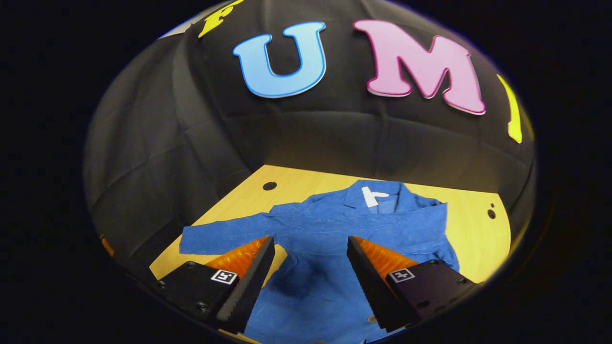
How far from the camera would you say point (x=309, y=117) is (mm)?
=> Approx. 452 mm.
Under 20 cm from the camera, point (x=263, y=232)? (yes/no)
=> No.
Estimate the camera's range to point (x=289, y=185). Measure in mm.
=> Approx. 548 mm.
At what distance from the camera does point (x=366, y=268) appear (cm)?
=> Approx. 8 cm.
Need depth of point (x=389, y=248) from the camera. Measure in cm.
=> Approx. 26 cm.
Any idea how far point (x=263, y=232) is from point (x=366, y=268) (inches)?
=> Approx. 13 in.
